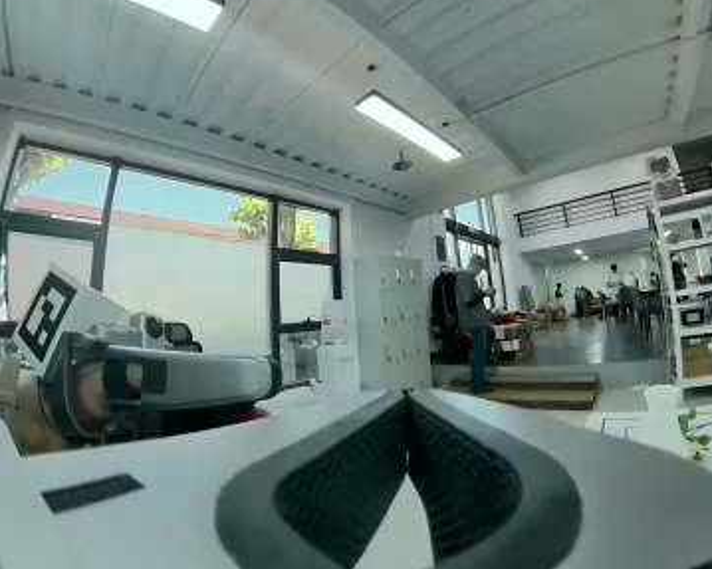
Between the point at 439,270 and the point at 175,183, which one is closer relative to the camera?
the point at 175,183

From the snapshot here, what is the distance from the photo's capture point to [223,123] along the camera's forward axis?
8.068 feet

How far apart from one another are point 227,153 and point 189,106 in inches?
24.48

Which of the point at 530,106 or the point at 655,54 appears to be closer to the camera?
the point at 655,54

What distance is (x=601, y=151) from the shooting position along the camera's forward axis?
96.38 inches

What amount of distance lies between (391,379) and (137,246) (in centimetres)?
292.8

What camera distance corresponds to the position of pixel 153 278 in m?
2.600

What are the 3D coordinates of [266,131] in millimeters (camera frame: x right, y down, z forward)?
(-895, -1427, 2631)

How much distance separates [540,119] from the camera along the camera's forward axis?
2324mm

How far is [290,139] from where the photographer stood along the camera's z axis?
2.790 metres

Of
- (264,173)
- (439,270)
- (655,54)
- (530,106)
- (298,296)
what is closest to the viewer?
(655,54)

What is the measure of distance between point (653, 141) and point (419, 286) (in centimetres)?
341.1

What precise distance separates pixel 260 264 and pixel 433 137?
224.9 centimetres

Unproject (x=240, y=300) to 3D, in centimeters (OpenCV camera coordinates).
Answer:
(-121.0, 17.8, 314.1)

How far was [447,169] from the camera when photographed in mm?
3552

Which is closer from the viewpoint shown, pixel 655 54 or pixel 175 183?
pixel 655 54

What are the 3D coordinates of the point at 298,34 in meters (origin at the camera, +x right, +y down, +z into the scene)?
(-0.432, -1.554, 1.526)

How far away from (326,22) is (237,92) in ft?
3.177

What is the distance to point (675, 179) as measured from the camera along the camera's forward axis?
175.1cm

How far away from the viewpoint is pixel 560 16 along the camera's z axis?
1161mm

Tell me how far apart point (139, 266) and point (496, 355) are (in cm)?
435.9

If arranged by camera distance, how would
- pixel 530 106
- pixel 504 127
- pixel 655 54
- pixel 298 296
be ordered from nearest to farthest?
pixel 655 54 → pixel 530 106 → pixel 504 127 → pixel 298 296

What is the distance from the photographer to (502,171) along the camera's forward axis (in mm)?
3343
